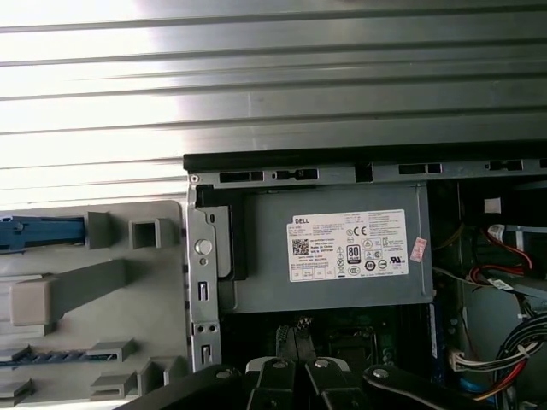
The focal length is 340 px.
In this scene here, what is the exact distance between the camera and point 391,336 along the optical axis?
1.163 ft

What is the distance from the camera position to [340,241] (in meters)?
0.217

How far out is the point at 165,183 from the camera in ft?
1.212

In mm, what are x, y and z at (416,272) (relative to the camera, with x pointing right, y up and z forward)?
(92, -41, 217)

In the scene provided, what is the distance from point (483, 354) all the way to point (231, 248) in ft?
1.042

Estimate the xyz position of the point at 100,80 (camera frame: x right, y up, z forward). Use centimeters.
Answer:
(-19.2, 14.2, 37.1)

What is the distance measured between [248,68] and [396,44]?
168 millimetres

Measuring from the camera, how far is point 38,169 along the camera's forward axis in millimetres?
368

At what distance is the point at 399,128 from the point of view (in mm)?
374

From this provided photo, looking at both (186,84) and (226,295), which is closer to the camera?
(226,295)

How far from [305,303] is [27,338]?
1.063 ft

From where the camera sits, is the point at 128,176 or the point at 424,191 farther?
the point at 128,176

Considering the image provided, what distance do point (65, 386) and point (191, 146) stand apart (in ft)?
0.946

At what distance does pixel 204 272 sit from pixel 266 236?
0.044 meters

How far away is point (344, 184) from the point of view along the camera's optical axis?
211 millimetres

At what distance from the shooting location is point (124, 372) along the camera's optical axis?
0.356 metres

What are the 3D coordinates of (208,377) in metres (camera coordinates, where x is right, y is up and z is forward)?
(-0.019, -0.051, 0.101)

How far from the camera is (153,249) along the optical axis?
363 mm

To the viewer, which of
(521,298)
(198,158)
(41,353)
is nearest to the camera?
(198,158)

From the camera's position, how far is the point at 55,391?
35.4cm

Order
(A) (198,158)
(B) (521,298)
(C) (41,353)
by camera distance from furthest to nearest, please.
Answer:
(C) (41,353) → (B) (521,298) → (A) (198,158)

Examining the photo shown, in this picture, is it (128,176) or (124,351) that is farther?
(128,176)

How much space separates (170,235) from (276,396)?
28.6cm
